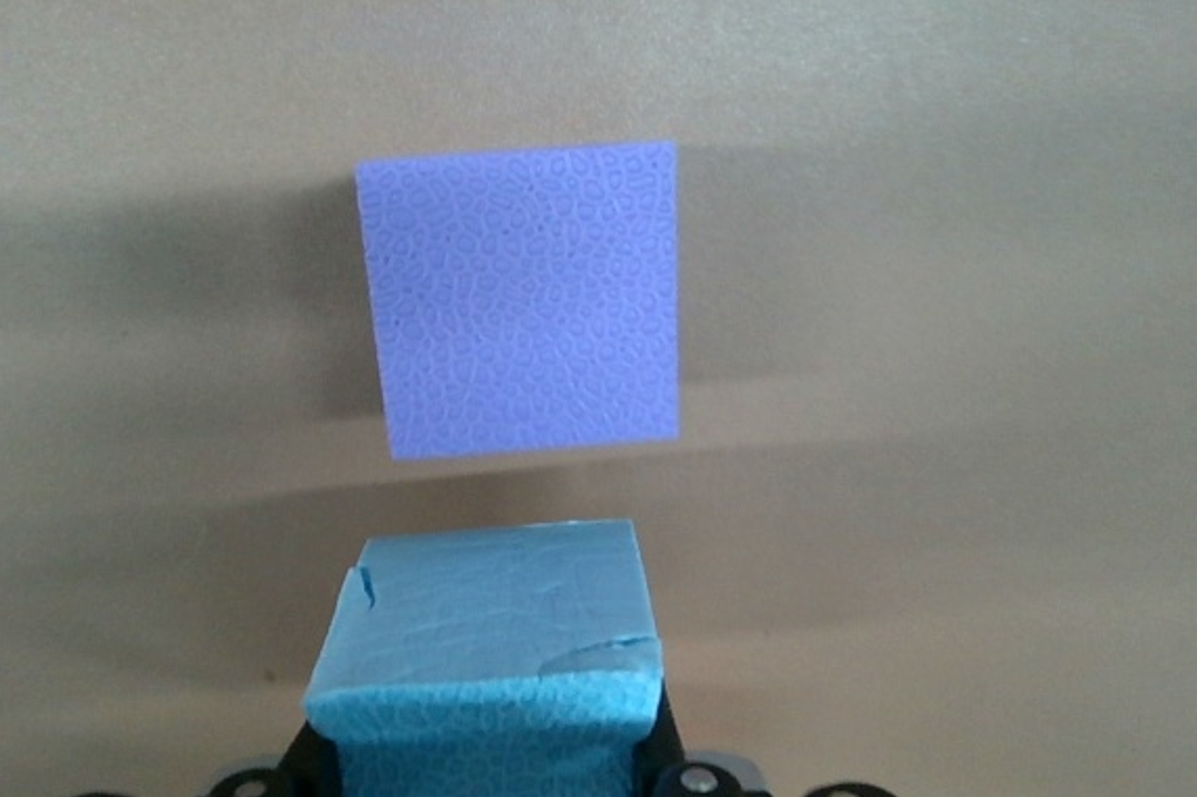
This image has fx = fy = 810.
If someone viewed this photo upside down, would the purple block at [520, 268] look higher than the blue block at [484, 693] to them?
No
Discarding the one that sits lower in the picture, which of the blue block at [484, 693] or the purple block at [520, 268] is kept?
The purple block
